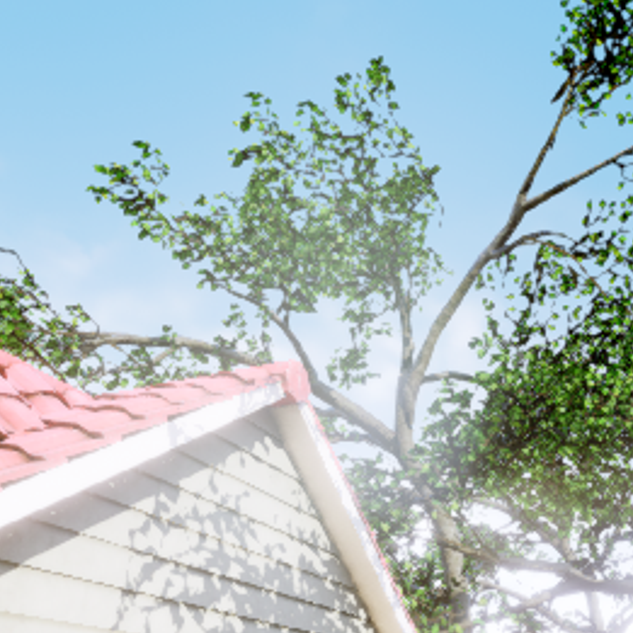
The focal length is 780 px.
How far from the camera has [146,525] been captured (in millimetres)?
4993

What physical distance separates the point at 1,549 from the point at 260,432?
2510 millimetres

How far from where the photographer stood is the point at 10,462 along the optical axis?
4.10 metres

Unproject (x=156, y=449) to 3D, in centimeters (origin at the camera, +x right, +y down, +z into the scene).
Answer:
(-93, 84, 484)

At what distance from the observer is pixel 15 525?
4.22 m

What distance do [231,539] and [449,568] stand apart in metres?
16.7

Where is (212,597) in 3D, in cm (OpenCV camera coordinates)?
(-72, 197, 531)

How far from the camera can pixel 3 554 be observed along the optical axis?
13.4 ft

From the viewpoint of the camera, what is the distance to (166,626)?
4.88 m

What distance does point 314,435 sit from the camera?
21.3 feet

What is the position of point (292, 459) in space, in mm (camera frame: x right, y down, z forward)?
(-190, 1248, 6628)

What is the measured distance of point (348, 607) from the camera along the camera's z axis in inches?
269

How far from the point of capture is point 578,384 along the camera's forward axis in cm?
1219

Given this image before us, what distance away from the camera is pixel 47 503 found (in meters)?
4.07
